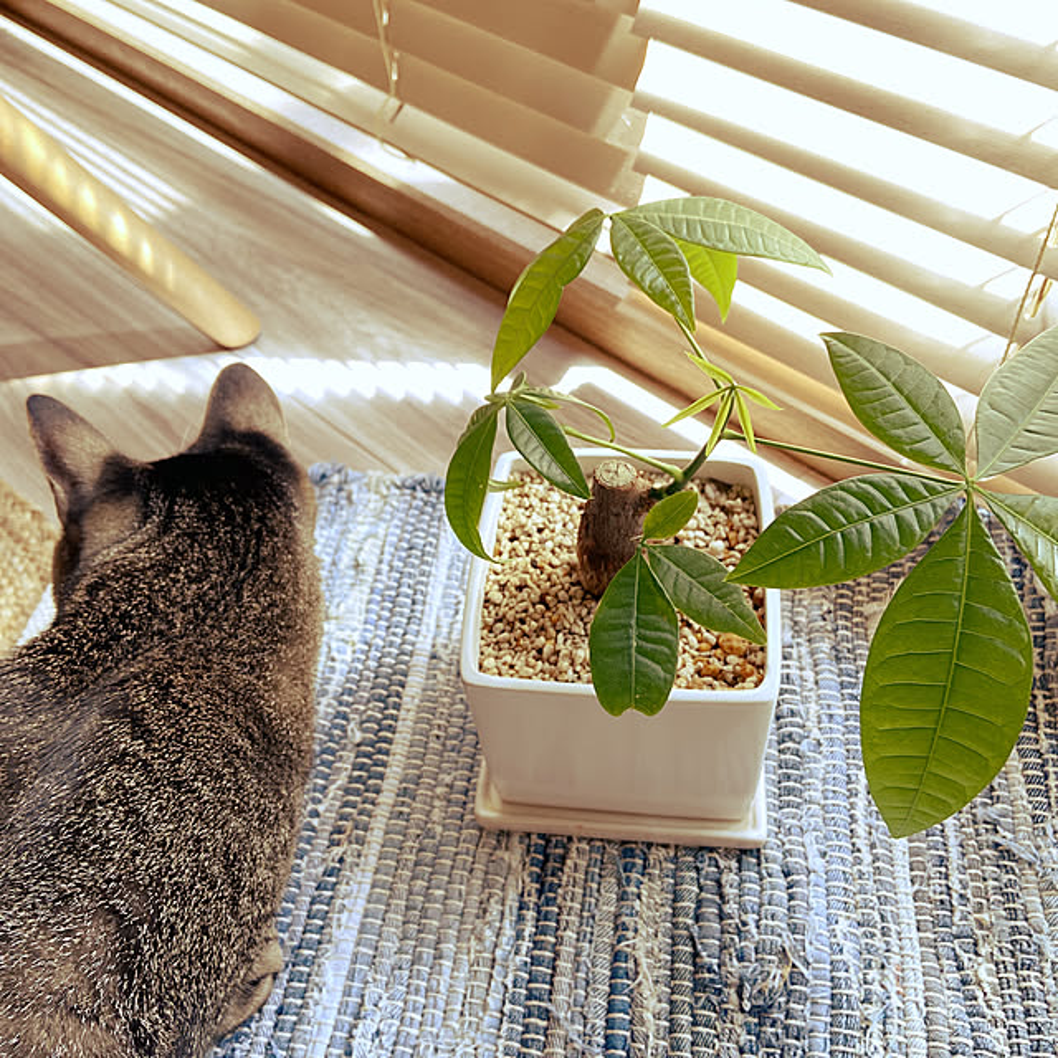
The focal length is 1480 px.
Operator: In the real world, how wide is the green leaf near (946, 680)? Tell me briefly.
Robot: Roughly 5.2 cm.
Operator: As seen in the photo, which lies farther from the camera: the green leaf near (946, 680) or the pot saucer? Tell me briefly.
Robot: That would be the pot saucer.
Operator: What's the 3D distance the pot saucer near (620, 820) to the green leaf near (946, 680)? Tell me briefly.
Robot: Straight line: 24.9 cm.
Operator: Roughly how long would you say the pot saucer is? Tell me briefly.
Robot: Best guess, 13.5 cm.
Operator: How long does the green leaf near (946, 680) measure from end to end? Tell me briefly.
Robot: Looks like 10.5 cm.
